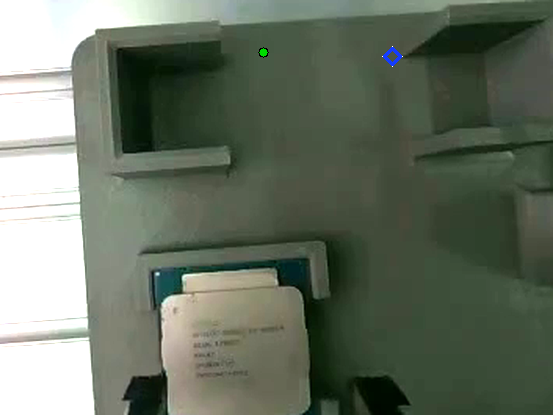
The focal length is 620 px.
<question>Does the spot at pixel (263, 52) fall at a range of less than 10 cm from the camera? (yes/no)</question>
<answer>No.</answer>
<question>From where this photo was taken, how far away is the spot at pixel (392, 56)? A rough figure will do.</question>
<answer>Maybe 20 cm.</answer>
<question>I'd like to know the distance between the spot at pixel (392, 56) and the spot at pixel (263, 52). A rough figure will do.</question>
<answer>The distance is about 4 cm.</answer>
